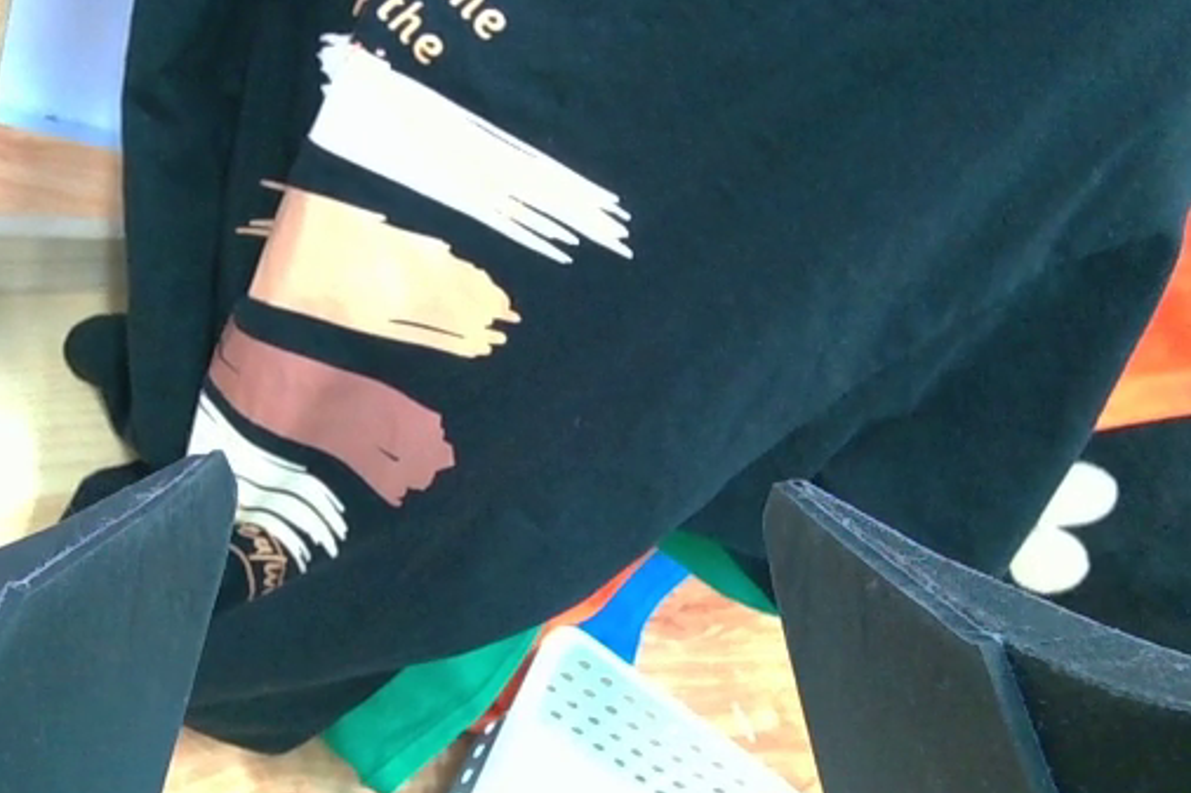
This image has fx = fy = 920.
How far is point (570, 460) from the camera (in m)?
0.270
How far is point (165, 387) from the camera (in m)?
0.405
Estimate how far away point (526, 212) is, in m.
0.299
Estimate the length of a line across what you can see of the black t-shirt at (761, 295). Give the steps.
Physical size ≈ 36.9 cm
Edge pixels: (128, 295), (1159, 295)
Size in the image = 1159 − 128 = 1031 px
